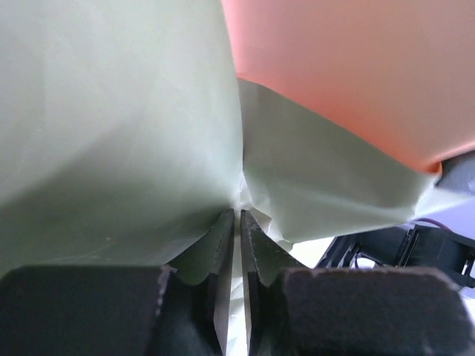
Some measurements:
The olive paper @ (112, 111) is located 8.7 centimeters from the end effector's fingertips.
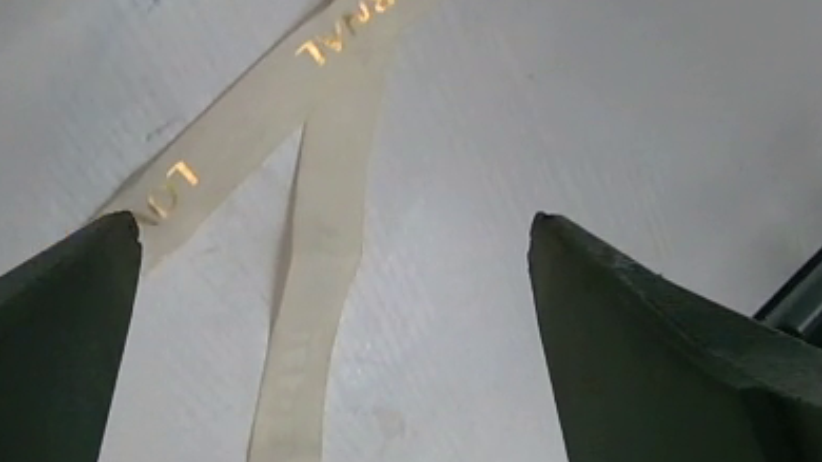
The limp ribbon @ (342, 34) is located 11.9 centimeters from the end effector's fingertips.
